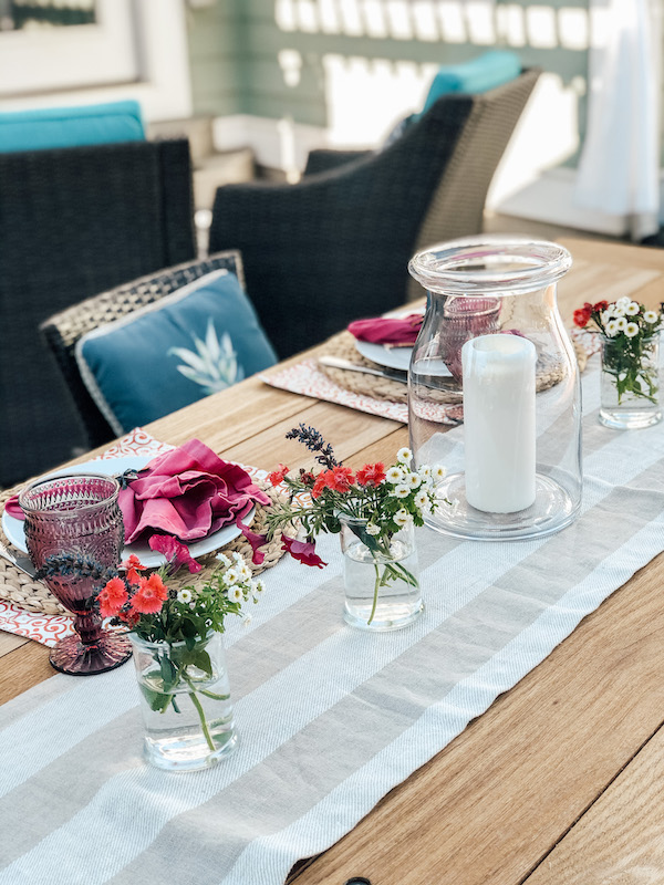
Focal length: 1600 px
| the purple glass goblet at (87, 555) overall length | 17 centimeters |
| the large glass hurricane jar z distance from camera | 152 centimeters |
| the large glass hurricane jar breadth | 17 centimeters |
| the purple glass goblet at (87, 555) grasp width | 7 centimeters |
| lens-to-purple glass goblet at (87, 555) distance | 139 centimeters |
| length estimate for the large glass hurricane jar | 30 centimeters |
| width of the white pillar candle | 7 centimeters |
| closer to camera (the flower arrangement in vase at (182, 656) vs the white pillar candle) | the flower arrangement in vase |
